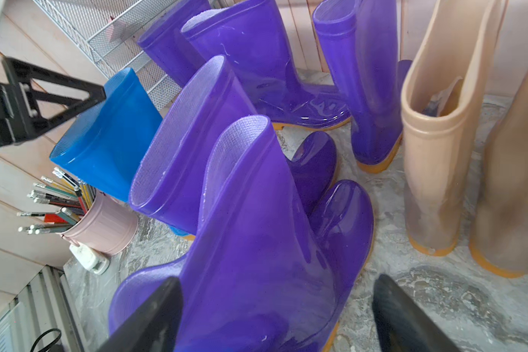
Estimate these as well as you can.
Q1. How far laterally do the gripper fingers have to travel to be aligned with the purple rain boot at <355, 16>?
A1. Something like 7.1 cm to the right.

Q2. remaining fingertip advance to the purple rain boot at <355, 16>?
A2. Close to 20.8 cm.

